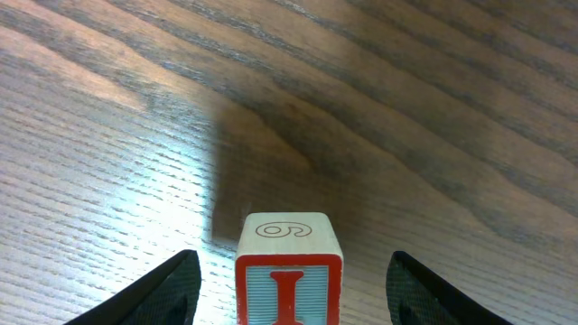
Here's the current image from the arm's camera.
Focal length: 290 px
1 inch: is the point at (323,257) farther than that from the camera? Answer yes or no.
yes
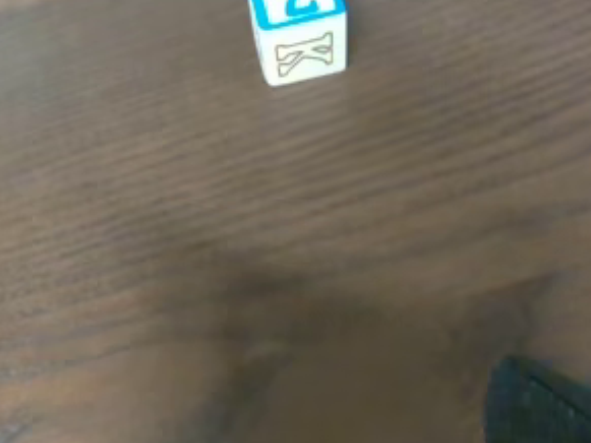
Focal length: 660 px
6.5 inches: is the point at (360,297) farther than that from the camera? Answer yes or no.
yes
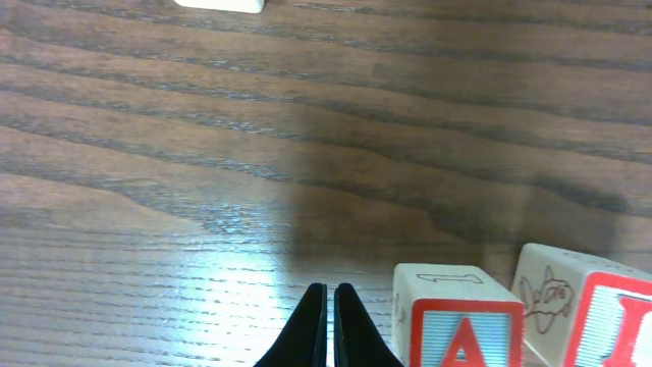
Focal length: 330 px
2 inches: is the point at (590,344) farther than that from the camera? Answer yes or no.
yes
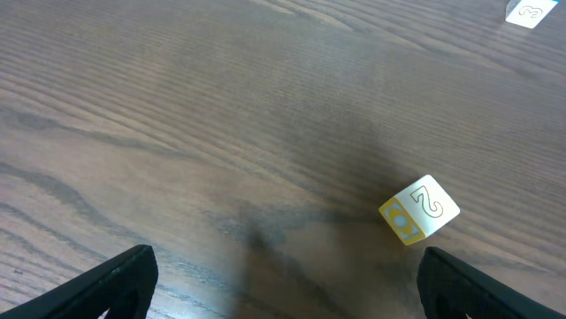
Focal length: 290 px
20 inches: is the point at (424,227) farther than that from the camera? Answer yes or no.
no
